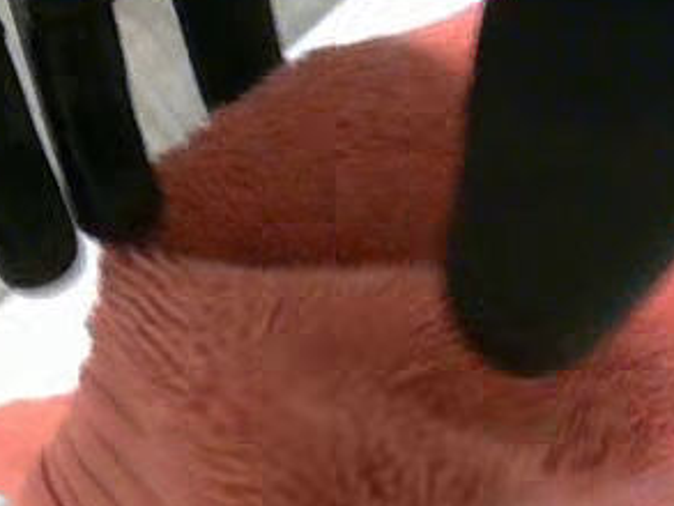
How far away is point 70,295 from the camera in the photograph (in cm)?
53.0

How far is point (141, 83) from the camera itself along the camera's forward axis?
657mm

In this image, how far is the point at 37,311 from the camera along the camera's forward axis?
54.5 cm

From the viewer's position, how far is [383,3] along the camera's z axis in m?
0.639
